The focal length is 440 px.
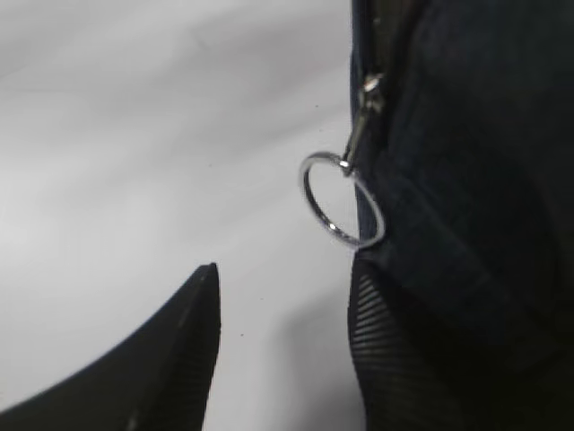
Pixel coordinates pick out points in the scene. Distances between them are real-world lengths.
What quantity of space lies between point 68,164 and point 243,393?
0.161 metres

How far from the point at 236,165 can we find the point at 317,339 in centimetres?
9.9

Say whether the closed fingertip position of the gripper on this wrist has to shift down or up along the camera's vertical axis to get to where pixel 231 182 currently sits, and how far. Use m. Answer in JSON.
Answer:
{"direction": "up", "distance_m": 0.034}

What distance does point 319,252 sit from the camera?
7.42 inches

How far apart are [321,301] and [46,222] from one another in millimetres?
147

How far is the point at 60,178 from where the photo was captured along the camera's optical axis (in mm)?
239

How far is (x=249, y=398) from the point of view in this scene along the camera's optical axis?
0.525 ft

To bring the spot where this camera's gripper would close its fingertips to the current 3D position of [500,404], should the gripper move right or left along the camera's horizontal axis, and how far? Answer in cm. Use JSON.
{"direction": "right", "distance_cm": 3.0}

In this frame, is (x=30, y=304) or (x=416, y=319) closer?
(x=416, y=319)

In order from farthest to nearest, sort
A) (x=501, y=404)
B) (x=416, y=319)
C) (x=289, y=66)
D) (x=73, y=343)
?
(x=289, y=66) > (x=73, y=343) > (x=416, y=319) > (x=501, y=404)

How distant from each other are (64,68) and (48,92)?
2.4 centimetres

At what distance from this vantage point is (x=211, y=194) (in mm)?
218

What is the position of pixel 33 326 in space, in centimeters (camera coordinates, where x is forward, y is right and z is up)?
(19.3, -11.1, -5.5)

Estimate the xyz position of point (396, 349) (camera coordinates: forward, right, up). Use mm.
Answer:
(80, 20, -27)

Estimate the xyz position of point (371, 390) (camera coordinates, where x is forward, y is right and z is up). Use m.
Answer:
(0.100, 0.019, -0.043)

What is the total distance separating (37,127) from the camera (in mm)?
266

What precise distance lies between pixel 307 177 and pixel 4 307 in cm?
15.0

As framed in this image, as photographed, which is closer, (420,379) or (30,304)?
(420,379)

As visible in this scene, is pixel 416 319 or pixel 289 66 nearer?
pixel 416 319

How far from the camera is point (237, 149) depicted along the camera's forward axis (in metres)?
0.232

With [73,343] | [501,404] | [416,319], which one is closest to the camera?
[501,404]

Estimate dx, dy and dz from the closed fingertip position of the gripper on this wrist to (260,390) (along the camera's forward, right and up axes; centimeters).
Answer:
(4.0, -0.9, -4.4)

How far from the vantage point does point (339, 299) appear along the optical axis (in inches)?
6.89

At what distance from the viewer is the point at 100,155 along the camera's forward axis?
24.5 cm

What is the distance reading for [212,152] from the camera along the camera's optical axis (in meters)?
0.234

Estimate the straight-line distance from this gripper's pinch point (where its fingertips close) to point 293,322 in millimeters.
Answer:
57

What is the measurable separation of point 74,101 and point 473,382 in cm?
27.8
